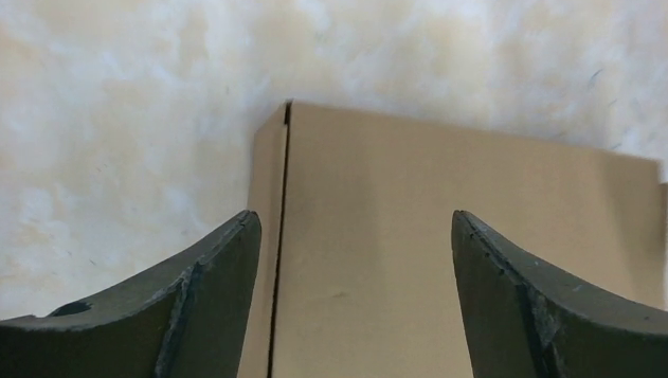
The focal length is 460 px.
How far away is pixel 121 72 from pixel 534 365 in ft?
0.755

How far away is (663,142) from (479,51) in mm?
201

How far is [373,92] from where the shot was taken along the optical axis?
11.13 inches

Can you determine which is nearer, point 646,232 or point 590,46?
point 646,232

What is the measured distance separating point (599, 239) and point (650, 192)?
0.057m

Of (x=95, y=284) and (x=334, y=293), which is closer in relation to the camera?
(x=334, y=293)

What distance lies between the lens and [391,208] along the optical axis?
0.217 metres

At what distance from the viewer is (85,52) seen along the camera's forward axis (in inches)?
9.03

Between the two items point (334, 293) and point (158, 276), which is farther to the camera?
point (334, 293)

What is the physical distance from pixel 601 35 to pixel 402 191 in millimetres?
256

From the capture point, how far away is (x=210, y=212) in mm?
251

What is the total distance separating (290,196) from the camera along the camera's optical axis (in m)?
0.199

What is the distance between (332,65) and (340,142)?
0.272 feet

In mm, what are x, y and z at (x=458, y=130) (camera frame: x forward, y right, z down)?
(235, 65, -31)

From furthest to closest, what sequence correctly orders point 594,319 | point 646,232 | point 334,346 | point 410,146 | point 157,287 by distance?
point 646,232
point 410,146
point 334,346
point 157,287
point 594,319

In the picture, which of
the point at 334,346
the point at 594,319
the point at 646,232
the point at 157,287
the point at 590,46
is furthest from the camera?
the point at 590,46

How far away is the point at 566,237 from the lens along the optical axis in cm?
25.4

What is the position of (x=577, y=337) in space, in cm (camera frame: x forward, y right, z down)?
(6.5, 3.5, 2.1)

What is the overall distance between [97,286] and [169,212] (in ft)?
0.160

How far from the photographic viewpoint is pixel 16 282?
0.729ft

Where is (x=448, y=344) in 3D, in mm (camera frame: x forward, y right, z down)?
(222, 55, 75)

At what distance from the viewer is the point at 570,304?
7.6cm

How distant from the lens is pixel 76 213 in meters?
0.230
